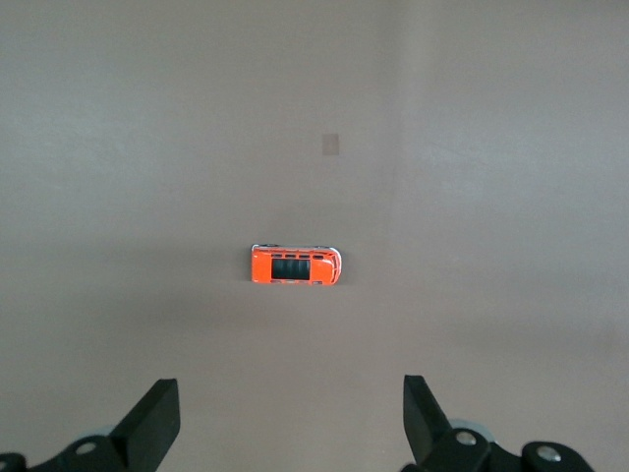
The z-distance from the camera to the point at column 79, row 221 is 54 cm.
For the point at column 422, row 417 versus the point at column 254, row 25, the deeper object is the point at column 254, row 25.
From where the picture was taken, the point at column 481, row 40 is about 52 cm away.
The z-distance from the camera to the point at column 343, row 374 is 57 cm.
